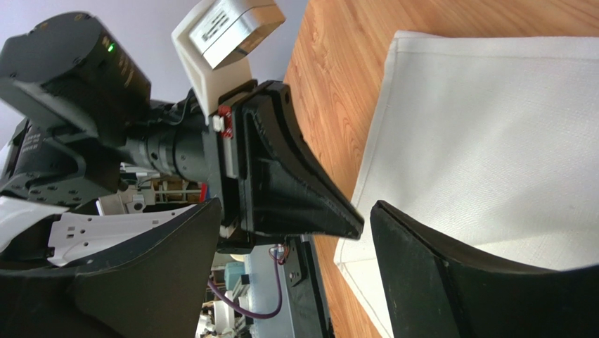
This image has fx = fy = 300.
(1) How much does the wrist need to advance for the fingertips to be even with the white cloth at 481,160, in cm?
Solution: 4 cm
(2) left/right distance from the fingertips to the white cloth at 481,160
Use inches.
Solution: right 4 in
